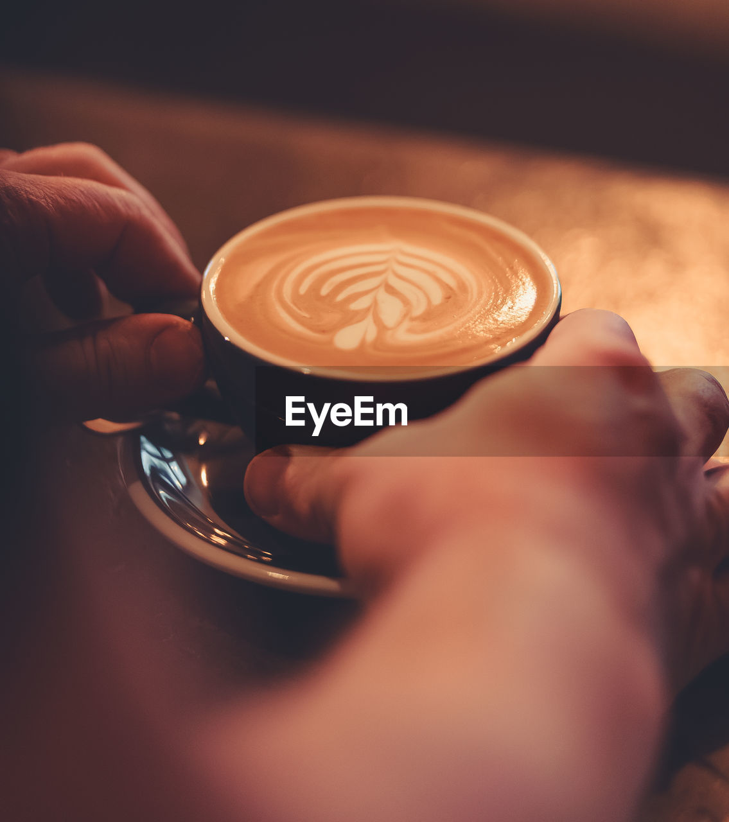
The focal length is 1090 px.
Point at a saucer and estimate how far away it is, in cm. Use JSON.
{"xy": [218, 507], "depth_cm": 28.0}
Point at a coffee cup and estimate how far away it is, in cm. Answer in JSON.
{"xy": [369, 314], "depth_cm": 29.9}
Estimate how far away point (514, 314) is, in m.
0.292
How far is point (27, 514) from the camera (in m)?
0.290
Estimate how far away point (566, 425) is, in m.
0.247
